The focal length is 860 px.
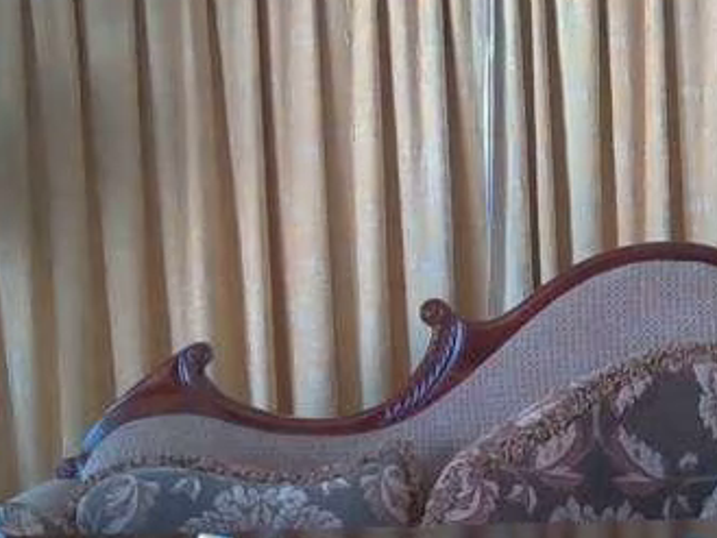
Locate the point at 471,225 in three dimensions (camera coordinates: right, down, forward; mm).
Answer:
(327, -122, 2445)

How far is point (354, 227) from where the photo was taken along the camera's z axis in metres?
2.499

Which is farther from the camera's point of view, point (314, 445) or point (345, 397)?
point (345, 397)

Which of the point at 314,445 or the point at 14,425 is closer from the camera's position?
the point at 314,445

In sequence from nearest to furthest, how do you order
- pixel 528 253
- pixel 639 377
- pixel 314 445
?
pixel 639 377 → pixel 314 445 → pixel 528 253

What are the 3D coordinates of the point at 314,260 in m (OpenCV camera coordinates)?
(-0.120, -0.021, 2.496)

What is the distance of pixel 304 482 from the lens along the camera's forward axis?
174.5cm

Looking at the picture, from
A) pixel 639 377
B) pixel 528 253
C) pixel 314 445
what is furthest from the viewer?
pixel 528 253

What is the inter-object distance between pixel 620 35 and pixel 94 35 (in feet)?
4.929

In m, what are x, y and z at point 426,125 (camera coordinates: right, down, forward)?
(0.195, -0.402, 2.452)

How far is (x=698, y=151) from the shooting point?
94.62 inches

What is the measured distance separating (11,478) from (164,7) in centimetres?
146.3

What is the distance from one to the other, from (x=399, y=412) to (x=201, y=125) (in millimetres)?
1109

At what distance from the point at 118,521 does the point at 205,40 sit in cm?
144.3

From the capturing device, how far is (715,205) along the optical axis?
7.848ft

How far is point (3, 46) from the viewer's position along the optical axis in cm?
263.6

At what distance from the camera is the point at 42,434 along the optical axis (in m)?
2.651

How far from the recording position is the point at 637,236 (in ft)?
7.929

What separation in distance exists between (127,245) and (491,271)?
1.070 m

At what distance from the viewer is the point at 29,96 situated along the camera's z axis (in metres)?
2.628

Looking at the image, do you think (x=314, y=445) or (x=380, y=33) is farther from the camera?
(x=380, y=33)

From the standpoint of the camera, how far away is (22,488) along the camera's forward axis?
261.9cm

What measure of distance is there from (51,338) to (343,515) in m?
1.346
